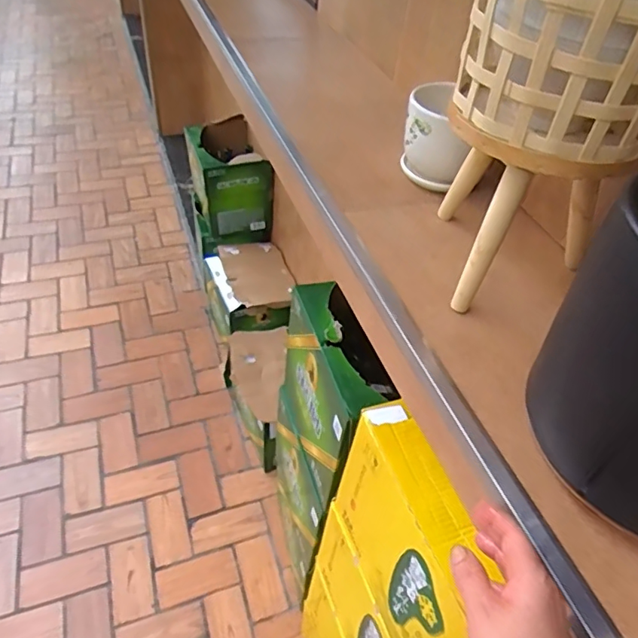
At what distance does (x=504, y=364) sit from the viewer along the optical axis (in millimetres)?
474

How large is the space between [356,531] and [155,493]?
861mm

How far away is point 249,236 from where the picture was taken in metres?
1.754

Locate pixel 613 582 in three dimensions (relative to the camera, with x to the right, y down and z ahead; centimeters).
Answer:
(20.0, 17.9, 35.0)

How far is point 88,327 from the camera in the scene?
173.4 cm

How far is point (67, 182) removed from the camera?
205.4cm

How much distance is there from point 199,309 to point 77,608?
984 millimetres

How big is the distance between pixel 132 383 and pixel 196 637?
2.458ft

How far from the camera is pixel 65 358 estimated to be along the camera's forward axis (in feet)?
5.364

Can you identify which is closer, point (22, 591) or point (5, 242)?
point (22, 591)

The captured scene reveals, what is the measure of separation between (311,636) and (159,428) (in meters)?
0.695

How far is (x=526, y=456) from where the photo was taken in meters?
0.408

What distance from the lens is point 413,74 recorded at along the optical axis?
82.6 centimetres

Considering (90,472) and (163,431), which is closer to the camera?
(90,472)

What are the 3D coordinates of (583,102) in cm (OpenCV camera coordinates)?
(18.8, -15.3, 36.9)

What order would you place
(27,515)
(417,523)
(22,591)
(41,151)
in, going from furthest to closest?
(41,151) > (27,515) > (22,591) > (417,523)

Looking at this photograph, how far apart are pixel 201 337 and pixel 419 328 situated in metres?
1.374

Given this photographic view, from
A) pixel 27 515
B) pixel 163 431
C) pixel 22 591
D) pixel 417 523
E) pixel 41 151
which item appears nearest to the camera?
pixel 417 523

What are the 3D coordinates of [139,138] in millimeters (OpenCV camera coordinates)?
(-771, -778, 2284)

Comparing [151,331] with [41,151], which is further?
[41,151]

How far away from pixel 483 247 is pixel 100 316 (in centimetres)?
157.3

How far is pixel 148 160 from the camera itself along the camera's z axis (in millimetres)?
2272

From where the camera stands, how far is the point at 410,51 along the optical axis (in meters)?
0.812
